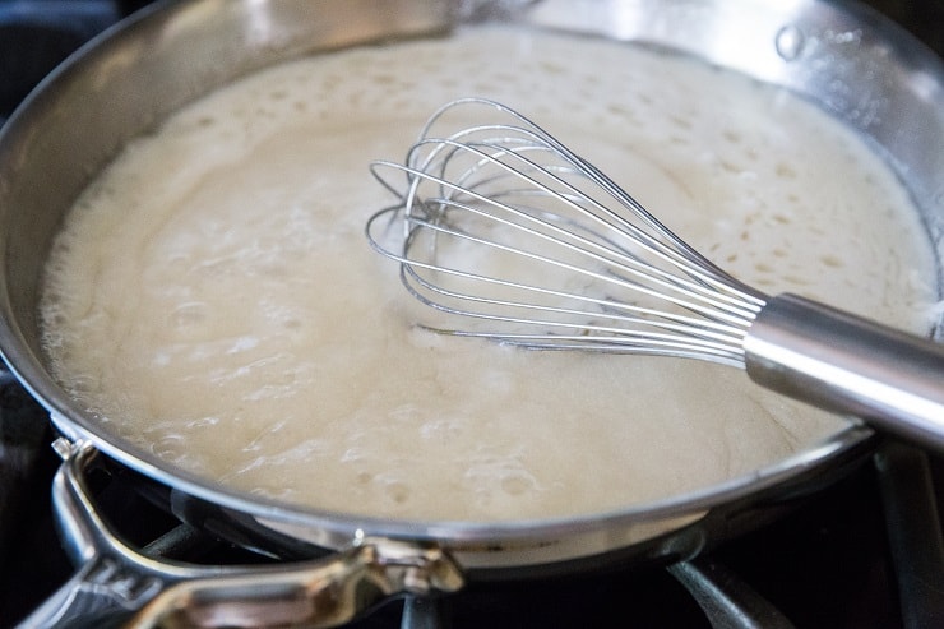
Q1. Tell me the distance from the camera to the whisk wire loop.
A. 4 in
B. 9 in
C. 19 in
D. 2 in
A1. C

Q2. How wide is the whisk wire loop from the gripper's point of view, in inches? No need to be exact.
A2. 2 in

